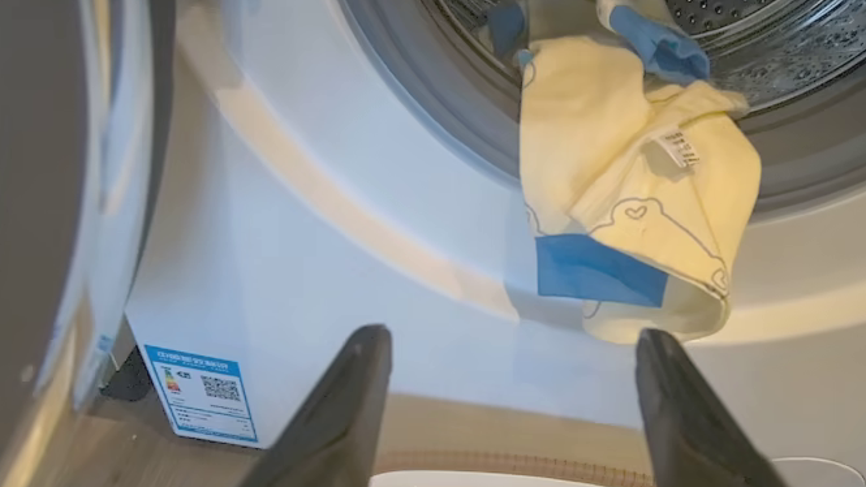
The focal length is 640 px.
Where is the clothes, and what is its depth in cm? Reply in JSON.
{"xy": [623, 175], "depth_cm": 29.0}
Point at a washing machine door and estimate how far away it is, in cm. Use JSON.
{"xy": [18, 190], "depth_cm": 16.2}
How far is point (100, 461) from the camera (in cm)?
49.9
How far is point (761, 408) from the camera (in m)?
0.40
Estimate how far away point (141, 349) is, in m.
0.42
